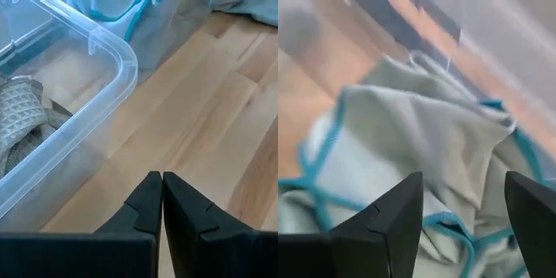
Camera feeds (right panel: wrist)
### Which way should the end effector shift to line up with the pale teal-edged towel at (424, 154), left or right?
left

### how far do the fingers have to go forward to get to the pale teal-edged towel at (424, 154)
2.0 inches

